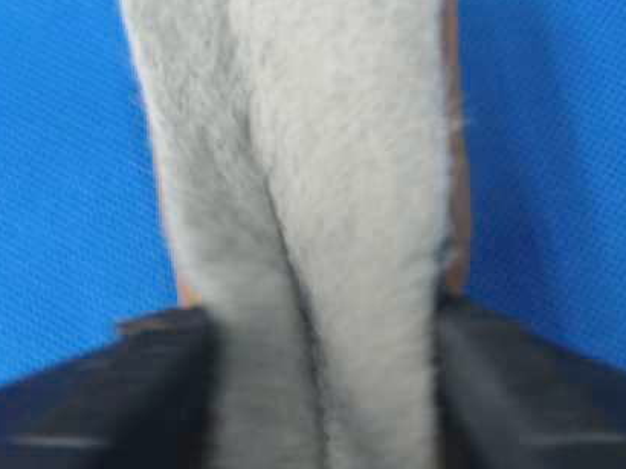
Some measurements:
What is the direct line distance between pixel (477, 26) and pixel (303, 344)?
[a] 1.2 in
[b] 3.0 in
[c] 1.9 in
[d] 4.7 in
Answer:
[b]
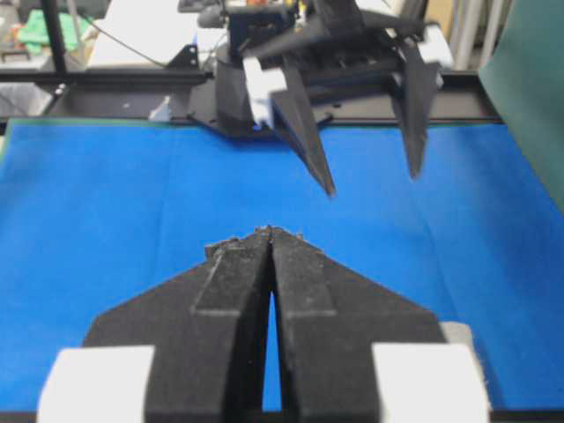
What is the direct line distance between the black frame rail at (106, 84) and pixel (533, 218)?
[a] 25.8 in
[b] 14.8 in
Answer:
[a]
